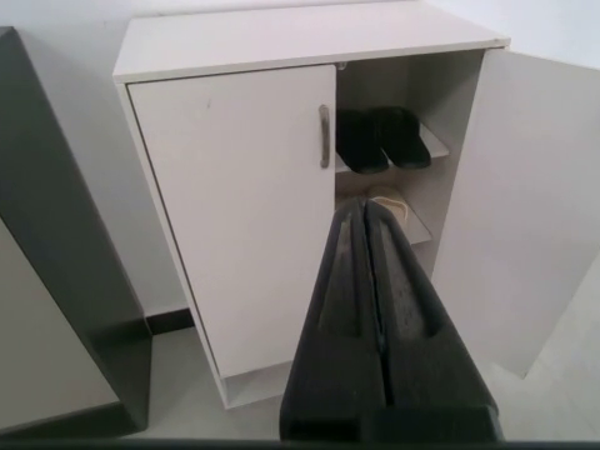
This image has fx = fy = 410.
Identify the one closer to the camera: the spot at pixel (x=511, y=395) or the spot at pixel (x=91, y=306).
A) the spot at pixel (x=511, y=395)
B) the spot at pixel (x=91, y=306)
B
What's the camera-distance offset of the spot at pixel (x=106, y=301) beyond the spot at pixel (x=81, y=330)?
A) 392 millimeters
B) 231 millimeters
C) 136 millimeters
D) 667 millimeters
C
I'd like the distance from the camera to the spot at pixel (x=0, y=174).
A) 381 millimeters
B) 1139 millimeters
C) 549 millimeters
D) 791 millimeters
C
